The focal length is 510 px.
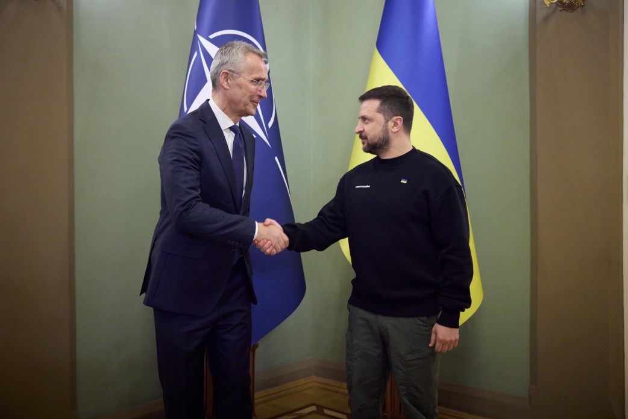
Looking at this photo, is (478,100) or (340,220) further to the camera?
(478,100)

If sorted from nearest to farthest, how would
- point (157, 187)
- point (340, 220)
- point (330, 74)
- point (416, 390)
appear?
1. point (416, 390)
2. point (340, 220)
3. point (157, 187)
4. point (330, 74)

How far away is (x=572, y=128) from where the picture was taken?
248 cm

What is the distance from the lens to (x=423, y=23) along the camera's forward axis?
2576mm

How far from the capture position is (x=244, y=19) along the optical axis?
100 inches

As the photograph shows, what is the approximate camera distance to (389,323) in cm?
191

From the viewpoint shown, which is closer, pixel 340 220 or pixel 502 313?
pixel 340 220

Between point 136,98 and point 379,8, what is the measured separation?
162 cm

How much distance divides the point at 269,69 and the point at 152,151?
0.99m

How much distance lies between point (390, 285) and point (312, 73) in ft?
6.74

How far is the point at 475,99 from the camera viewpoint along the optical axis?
9.32 ft

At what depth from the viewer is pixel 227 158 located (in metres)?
1.91

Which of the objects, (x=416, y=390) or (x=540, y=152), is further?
(x=540, y=152)

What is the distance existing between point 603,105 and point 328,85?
1700 mm

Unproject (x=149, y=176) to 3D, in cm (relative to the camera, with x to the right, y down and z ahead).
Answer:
(-86, -17, 267)

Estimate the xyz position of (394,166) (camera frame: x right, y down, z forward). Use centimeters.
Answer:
(32, -17, 203)

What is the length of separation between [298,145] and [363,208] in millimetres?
1528

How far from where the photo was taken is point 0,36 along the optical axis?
2.19 meters

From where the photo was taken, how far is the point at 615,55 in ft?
7.76

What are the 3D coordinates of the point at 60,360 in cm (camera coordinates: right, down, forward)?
(-116, 69, 234)

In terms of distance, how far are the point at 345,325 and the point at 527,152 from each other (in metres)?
1.56

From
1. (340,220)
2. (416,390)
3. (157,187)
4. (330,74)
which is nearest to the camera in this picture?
(416,390)

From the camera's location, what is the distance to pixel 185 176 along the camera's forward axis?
5.83ft
